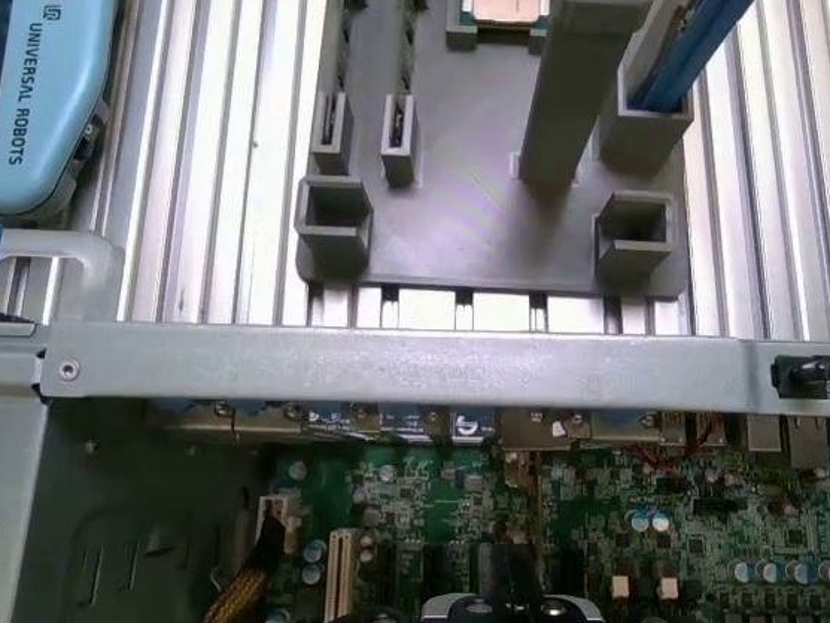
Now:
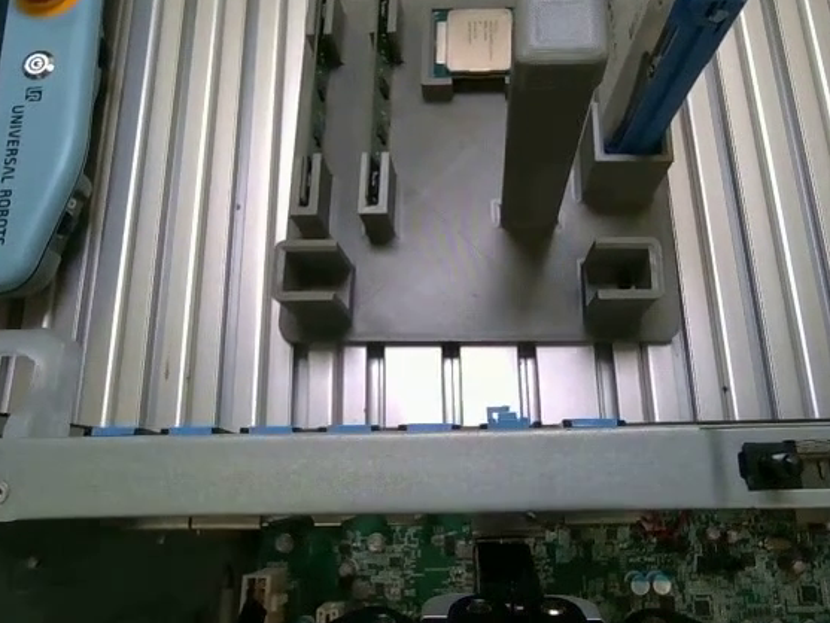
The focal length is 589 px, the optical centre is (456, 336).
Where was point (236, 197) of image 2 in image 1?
[254, 135]
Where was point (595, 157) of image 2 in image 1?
[617, 111]
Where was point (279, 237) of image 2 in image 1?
[298, 177]
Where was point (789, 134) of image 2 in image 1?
[801, 105]
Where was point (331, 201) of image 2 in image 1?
[352, 143]
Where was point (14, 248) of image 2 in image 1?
[32, 166]
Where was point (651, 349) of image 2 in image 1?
[658, 305]
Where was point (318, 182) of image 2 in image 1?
[341, 121]
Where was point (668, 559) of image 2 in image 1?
[666, 500]
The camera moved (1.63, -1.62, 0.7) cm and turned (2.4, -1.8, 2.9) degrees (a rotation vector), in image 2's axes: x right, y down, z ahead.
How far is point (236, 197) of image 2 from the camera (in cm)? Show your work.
Match in image 1: (254, 135)
Lens distortion: small
Without the rotation = (254, 135) rotated by (-2.4, 1.8, -2.9) degrees = (268, 174)
Disparity in x = 268 - 236 = 32 px
Pixels from centre = 268 - 456 = -188 px
Depth = (focal length * move right - pixels from centre * move ahead) / disparity = (589 * 1.63 - (-188) * 0.7) / 32 = (960.07 - (-131.6)) / 32 = 1091.67 / 32 = 34.1 cm
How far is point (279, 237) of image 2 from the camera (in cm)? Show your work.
Match in image 1: (298, 177)
Lens distortion: small
Without the rotation = (298, 177) rotated by (-2.4, 1.8, -2.9) degrees = (312, 212)
Disparity in x = 312 - 279 = 33 px
Pixels from centre = 312 - 456 = -144 px
Depth = (focal length * move right - pixels from centre * move ahead) / disparity = (589 * 1.63 - (-144) * 0.7) / 33 = (960.07 - (-100.8)) / 33 = 1060.87 / 33 = 32.1 cm
